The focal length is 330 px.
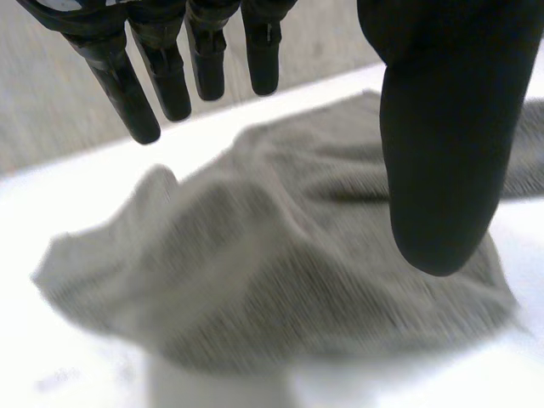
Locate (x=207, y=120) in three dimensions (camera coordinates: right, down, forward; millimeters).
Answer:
(-136, -182, 700)

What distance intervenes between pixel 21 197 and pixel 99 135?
21.2 centimetres

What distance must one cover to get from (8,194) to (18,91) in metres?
0.199

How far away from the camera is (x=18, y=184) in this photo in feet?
1.912

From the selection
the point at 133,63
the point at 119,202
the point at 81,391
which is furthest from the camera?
the point at 133,63

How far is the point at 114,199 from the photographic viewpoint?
1.437 ft

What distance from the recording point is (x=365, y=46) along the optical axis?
0.807 meters

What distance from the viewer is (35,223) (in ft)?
1.373

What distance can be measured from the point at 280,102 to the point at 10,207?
509 millimetres

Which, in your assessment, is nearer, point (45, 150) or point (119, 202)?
point (119, 202)

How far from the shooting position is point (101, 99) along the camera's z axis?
65.3 cm

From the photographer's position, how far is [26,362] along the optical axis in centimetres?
22.3

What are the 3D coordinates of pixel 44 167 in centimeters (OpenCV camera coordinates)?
(-44.6, -7.6, 64.7)

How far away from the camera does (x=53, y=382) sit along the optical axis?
8.10 inches

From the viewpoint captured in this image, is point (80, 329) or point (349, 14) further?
point (349, 14)

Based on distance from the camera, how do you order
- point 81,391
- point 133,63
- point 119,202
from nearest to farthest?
point 81,391, point 119,202, point 133,63

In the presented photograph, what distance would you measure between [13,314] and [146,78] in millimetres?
524

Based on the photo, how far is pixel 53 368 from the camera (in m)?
0.215

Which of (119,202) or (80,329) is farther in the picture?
(119,202)

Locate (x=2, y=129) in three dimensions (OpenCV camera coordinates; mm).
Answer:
(-507, -145, 619)

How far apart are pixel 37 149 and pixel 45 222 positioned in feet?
1.063

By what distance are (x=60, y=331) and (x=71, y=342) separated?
0.062ft

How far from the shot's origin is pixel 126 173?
1.683 feet
